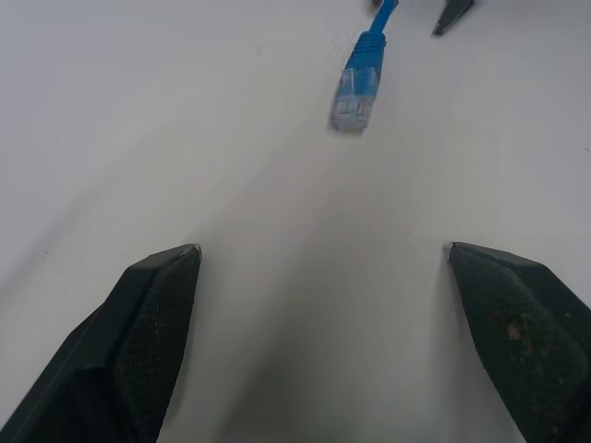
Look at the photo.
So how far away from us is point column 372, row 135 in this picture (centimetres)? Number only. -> 11.8
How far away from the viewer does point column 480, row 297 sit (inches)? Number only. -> 3.2
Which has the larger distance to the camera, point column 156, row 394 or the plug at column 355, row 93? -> plug at column 355, row 93
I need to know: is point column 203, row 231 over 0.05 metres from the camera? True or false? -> True
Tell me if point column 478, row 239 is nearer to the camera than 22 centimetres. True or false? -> True
